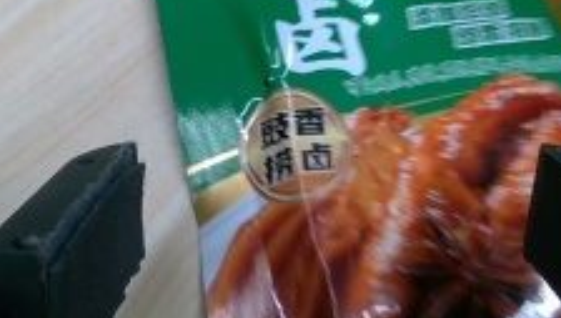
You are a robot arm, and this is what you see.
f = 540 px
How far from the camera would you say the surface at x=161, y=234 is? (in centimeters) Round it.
Around 11 centimetres.

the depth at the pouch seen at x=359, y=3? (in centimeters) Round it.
Maybe 13 centimetres.

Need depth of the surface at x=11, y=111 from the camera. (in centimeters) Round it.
The depth is 12 centimetres.

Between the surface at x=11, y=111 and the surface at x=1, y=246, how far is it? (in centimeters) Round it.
It comes to 7 centimetres.

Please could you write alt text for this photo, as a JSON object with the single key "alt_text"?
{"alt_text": "Slightly blurry close-up of a shiny green food packet with Chinese lettering and a picture of glossy brown food, seen between two dark gripper jaws above a pale wood-look surface."}

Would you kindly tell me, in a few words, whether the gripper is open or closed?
Open, with its jaws apart

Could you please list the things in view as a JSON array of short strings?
["green food packet with Chinese characters and a picture of glossy brown food", "pale wood-look surface", "dark gripper jaw at the left edge", "dark gripper jaw at the right edge"]

